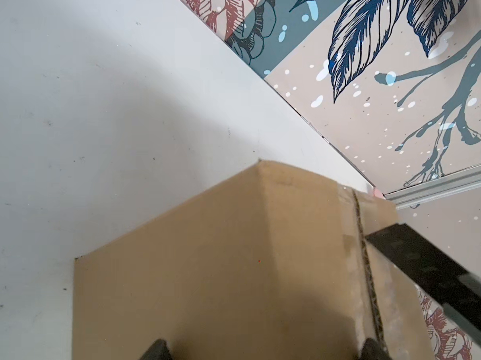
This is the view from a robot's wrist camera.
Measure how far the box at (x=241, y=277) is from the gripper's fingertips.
Approximately 3.5 centimeters.
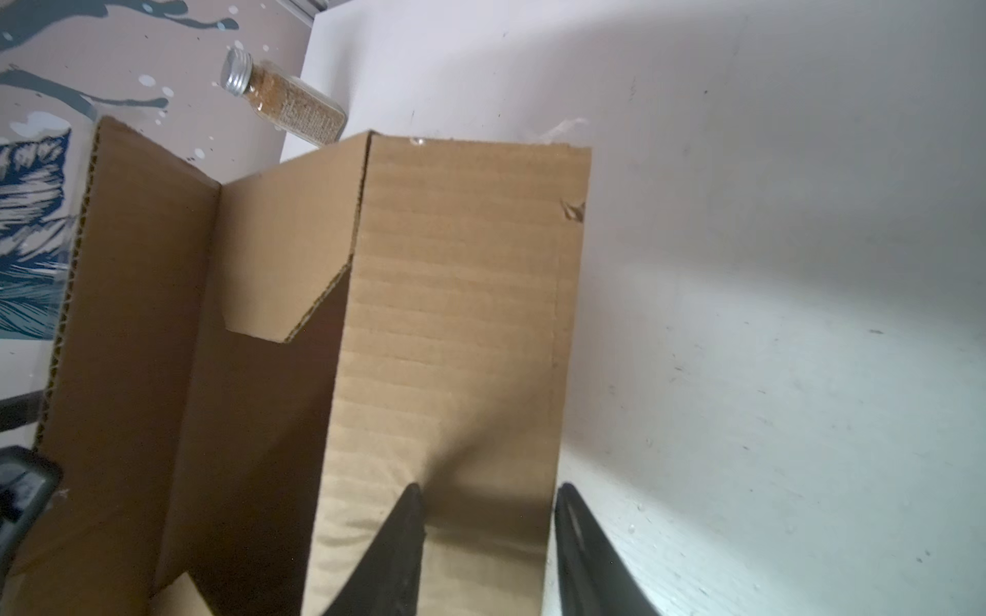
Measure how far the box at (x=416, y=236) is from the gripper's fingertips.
Approximately 7.1 centimeters.
